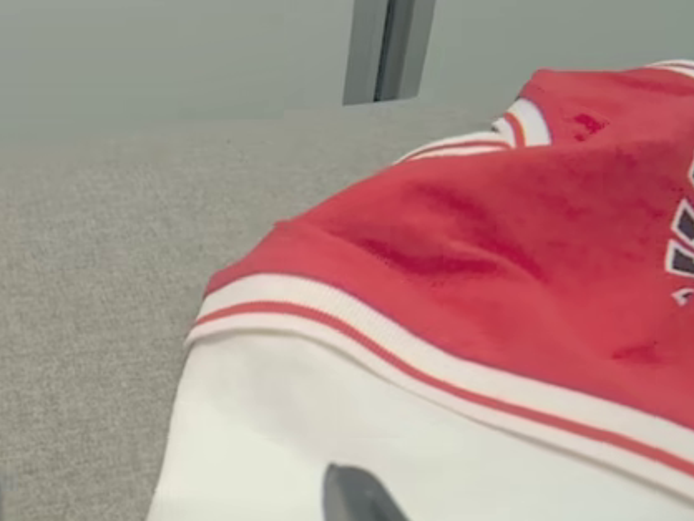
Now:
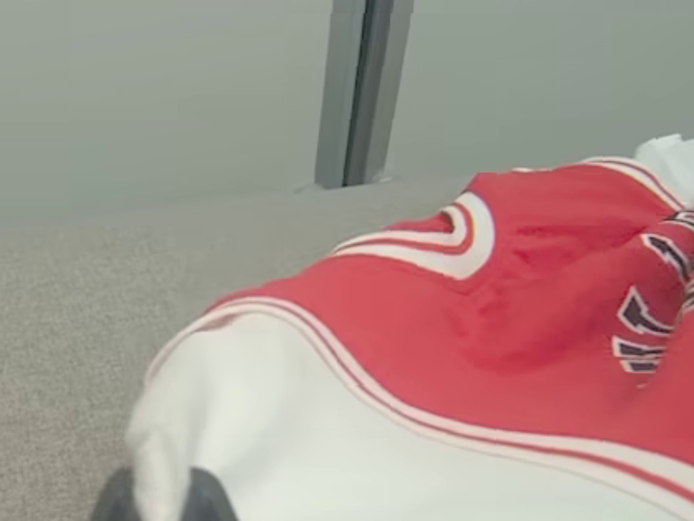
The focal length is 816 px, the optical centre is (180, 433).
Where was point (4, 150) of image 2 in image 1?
[12, 72]
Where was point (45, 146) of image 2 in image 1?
[56, 68]
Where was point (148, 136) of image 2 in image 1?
[166, 57]
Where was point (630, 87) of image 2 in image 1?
[689, 4]
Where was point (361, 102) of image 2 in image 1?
[395, 19]
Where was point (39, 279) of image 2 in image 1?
[30, 195]
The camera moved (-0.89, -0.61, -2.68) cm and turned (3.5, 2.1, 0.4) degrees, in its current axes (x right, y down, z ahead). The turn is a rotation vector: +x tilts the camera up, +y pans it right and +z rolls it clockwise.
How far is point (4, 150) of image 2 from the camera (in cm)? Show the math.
Same point in image 1: (12, 72)
Lens distortion: small
With the camera's turn undone = (12, 72) rotated by (-3.5, -2.1, -0.4) degrees = (-17, 129)
Disparity in x = -17 - 4 = -21 px
Pixels from centre = -17 - 180 = -197 px
Depth = (focal length * move right - pixels from centre * move ahead) / disparity = (816 * (-0.89) - (-197) * (-2.68)) / (-21) = (-726.24 - 527.96) / (-21) = -1254.2 / (-21) = 59.7 cm
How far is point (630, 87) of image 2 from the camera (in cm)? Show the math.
Same point in image 1: (689, 4)
Lens distortion: too large to triangulate
Depth by eye: about 71.6 cm
